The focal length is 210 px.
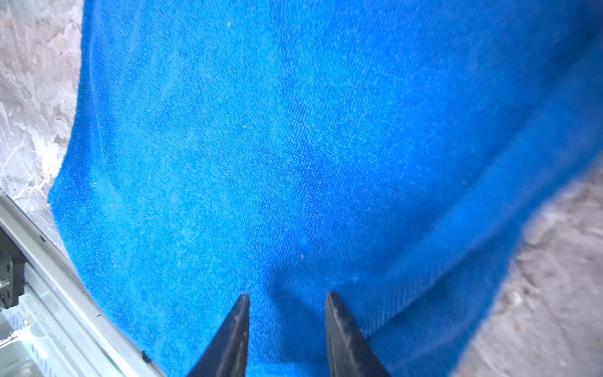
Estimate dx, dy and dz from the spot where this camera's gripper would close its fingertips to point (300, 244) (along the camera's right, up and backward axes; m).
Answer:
(0.006, 0.024, -0.003)

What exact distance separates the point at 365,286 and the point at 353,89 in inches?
2.95

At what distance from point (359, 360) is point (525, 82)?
92 millimetres

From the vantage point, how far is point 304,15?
0.088m

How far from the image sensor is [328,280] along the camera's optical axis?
9.5cm

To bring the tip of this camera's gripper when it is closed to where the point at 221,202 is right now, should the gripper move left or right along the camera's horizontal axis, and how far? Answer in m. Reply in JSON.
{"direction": "left", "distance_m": 0.035}

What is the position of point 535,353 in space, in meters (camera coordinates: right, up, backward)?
(0.081, -0.052, -0.069)

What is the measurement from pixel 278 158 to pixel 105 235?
0.508 feet

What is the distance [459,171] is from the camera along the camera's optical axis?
0.236ft

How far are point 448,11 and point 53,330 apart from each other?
1.317 feet

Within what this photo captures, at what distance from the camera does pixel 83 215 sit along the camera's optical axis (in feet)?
0.537

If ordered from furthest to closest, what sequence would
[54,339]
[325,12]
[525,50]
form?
1. [54,339]
2. [325,12]
3. [525,50]

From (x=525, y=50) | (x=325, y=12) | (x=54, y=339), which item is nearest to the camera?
(x=525, y=50)

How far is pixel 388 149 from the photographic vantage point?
0.262 ft

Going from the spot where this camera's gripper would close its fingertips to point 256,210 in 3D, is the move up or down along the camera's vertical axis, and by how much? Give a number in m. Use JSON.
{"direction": "up", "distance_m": 0.038}

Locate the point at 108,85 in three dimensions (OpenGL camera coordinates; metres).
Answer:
(-0.123, 0.064, -0.145)

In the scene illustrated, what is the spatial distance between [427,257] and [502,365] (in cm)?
4.2

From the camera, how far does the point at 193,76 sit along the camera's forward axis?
0.114m

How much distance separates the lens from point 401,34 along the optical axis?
75 millimetres

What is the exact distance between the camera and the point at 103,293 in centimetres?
16.3

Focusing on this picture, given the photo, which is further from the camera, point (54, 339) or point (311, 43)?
point (54, 339)

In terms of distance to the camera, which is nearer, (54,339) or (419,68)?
(419,68)

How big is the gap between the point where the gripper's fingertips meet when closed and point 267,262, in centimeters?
2.0

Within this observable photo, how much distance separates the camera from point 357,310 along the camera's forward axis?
87mm

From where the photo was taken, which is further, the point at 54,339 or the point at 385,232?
the point at 54,339

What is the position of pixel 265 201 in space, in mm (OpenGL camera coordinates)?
(-11, -8, -104)

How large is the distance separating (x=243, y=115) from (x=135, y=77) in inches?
3.36
